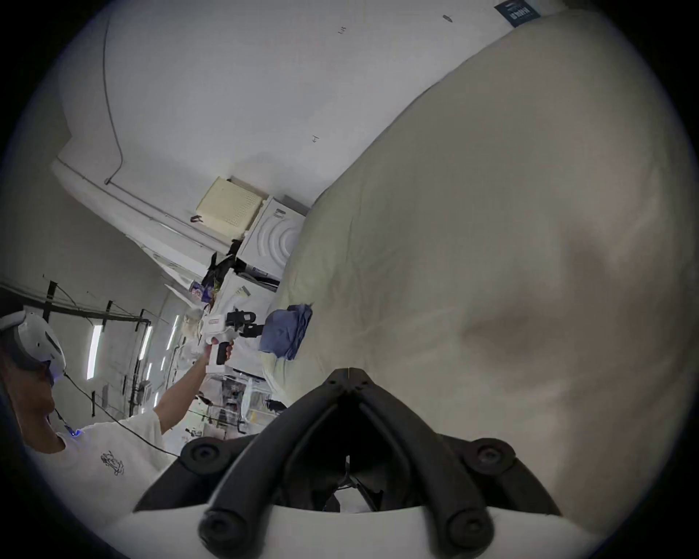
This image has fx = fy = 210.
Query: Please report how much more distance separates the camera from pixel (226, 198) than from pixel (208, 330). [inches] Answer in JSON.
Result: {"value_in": 34.5}
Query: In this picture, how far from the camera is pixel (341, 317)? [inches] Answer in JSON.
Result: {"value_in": 15.6}
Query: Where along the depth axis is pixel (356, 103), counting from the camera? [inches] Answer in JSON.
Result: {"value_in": 30.9}
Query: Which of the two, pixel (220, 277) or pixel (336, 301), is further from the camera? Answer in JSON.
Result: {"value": "pixel (220, 277)"}
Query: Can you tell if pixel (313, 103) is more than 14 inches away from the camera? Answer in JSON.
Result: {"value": true}
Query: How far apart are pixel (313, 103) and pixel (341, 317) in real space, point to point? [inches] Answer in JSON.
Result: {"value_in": 43.6}
